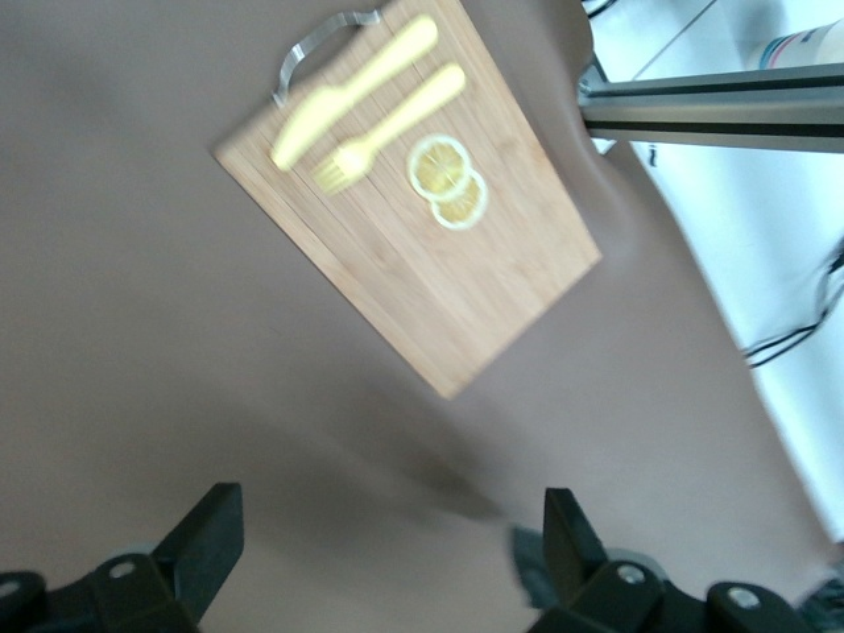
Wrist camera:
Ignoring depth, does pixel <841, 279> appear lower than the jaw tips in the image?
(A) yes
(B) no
B
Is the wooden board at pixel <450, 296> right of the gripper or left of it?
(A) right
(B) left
A
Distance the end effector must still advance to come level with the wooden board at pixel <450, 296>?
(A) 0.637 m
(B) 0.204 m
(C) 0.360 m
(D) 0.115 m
C
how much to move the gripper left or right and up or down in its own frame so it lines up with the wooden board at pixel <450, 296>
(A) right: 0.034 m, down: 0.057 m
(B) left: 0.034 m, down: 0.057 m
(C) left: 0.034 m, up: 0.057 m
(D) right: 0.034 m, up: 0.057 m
D
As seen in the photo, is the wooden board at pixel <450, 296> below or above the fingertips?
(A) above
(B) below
A
